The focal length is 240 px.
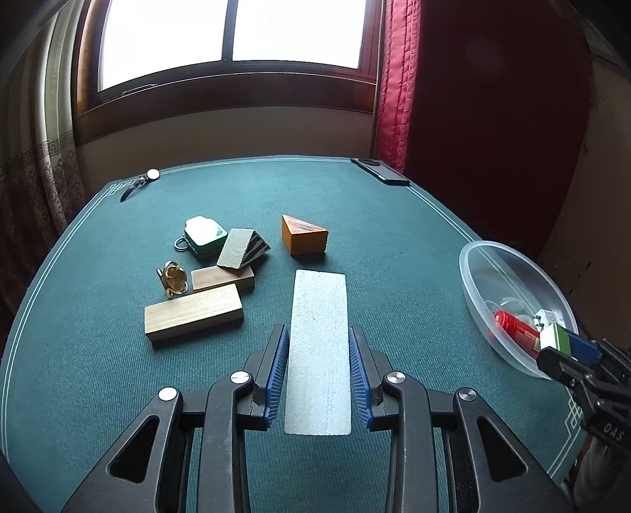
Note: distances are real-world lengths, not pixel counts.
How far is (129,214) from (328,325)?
0.40m

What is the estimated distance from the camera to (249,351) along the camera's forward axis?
0.589 feet

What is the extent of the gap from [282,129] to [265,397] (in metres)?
0.76

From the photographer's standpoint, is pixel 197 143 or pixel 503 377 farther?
pixel 197 143

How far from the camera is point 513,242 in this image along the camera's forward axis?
3.220 ft

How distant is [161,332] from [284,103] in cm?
70.6

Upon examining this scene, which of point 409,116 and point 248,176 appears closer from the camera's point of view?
point 248,176

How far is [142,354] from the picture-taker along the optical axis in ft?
0.52

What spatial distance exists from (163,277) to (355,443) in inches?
8.05

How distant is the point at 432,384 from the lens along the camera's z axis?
0.17 meters

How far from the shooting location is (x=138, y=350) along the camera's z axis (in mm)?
159

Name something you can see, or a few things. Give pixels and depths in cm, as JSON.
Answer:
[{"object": "green felt table", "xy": [394, 245], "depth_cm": 31.2}, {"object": "striped wedge", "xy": [243, 253], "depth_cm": 22.3}, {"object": "orange wedge", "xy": [304, 241], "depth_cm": 26.2}, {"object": "green tin", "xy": [205, 237], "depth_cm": 24.9}, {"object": "long grey block", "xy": [318, 347], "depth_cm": 11.3}]

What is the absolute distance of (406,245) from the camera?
0.32m

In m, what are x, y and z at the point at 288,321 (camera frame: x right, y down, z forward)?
(-0.024, 0.047, 0.207)

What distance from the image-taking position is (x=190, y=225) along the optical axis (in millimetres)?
263

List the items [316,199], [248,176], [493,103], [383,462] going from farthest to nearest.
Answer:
1. [493,103]
2. [248,176]
3. [316,199]
4. [383,462]

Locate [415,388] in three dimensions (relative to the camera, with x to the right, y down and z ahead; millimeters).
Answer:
(35, 42, 72)

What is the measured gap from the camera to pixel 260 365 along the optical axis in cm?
8.8
